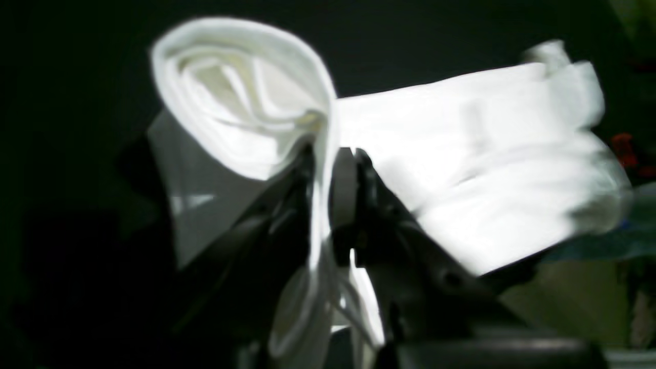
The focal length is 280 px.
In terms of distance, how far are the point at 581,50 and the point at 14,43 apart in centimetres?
65.5

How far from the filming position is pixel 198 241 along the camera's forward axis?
18.4cm

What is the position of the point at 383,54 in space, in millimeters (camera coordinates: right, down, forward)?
(52, -139, 291)

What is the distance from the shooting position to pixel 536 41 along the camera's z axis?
1.270ft

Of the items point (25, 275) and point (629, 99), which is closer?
point (25, 275)

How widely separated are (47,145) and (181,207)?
0.092 metres

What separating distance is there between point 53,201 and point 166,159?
6.8 centimetres

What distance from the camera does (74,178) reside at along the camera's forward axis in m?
0.176

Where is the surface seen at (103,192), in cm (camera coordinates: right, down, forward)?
(-15.0, 0.3, 18.0)

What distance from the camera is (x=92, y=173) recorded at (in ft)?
0.592

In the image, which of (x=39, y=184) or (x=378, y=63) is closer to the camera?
(x=39, y=184)

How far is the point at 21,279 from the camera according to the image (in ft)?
0.508

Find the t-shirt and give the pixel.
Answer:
(487,154)

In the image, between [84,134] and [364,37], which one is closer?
[84,134]

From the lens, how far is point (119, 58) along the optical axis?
0.203 metres

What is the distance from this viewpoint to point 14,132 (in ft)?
0.562

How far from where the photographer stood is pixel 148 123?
0.198 meters

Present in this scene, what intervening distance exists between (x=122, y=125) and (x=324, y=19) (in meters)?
0.204
